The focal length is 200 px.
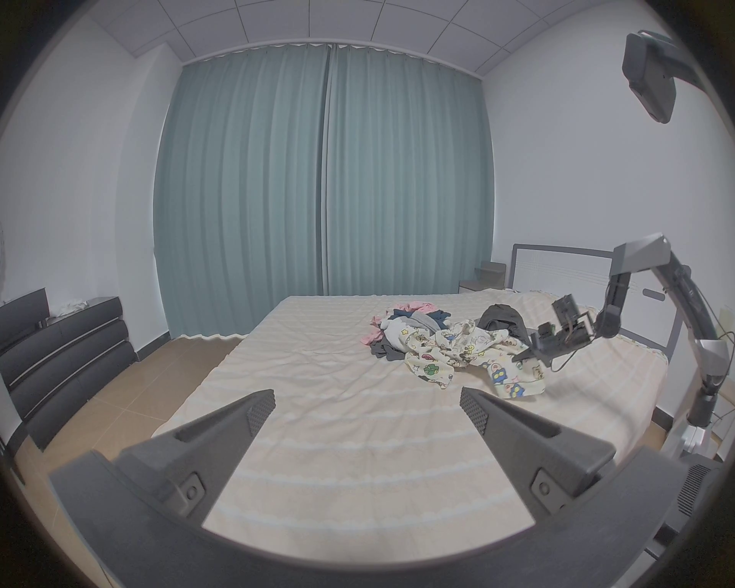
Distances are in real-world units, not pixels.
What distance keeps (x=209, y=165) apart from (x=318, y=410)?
1989 millimetres

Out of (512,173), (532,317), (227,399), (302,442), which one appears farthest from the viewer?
(512,173)

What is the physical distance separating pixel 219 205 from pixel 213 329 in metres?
1.122

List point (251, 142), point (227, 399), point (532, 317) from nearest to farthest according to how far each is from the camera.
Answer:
point (227, 399) → point (532, 317) → point (251, 142)

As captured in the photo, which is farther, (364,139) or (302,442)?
(364,139)

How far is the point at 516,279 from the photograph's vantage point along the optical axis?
60.90 inches

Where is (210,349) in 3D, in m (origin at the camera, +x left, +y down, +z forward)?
(1.349, 0.480, 1.410)

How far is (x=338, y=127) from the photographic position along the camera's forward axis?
53.16 inches

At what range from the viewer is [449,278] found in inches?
73.90

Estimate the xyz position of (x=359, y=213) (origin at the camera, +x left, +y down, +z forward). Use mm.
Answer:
(57, -667, 1565)

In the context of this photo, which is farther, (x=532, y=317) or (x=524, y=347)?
(x=532, y=317)

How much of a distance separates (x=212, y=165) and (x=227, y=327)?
1.448m

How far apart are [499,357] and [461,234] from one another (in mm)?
1618

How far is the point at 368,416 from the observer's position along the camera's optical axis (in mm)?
401

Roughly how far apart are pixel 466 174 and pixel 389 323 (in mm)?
1819

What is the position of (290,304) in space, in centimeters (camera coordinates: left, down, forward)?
(50.3, 6.8, 126.0)

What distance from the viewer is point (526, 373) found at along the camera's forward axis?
41.4 centimetres

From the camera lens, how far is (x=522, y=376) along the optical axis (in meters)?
0.417

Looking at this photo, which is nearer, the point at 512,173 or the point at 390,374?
the point at 390,374

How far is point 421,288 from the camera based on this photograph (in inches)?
72.19

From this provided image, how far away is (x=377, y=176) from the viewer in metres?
1.516

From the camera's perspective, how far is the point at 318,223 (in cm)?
151.8

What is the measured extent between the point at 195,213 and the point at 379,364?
1.884 meters
